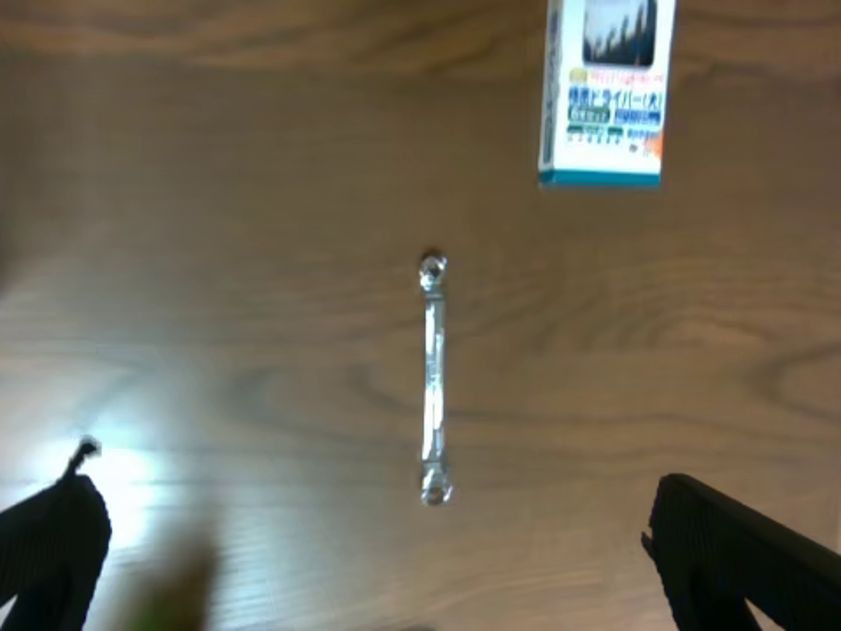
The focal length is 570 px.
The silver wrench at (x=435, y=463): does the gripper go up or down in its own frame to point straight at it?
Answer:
Shift down.
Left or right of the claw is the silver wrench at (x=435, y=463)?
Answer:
Looks like right.
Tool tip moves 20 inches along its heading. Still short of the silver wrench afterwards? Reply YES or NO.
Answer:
NO
